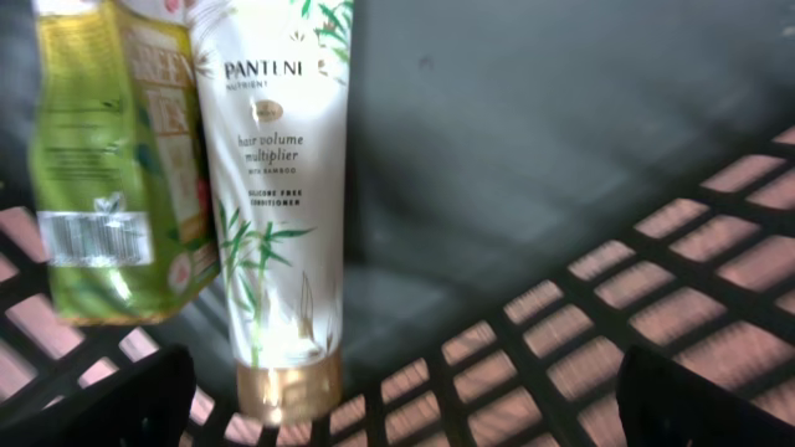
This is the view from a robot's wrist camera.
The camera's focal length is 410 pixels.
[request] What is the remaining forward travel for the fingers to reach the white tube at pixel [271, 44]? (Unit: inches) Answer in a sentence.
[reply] In the pointing direction, the distance still to close between the jaws and the white tube at pixel [271, 44] is 3.8 in.
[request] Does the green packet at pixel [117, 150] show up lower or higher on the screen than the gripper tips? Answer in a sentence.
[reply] The green packet at pixel [117, 150] is higher in the image.
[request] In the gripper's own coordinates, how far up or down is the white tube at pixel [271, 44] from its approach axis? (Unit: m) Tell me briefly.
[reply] It's 0.067 m up in the gripper's frame.
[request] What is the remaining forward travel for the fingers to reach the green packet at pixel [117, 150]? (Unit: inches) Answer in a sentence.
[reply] In the pointing direction, the distance still to close between the jaws and the green packet at pixel [117, 150] is 2.4 in.
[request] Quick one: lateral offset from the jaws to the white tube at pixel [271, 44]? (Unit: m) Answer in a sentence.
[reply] Centering the tool tip on the white tube at pixel [271, 44] calls for a sideways translation of 0.048 m left.
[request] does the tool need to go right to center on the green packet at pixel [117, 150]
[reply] No
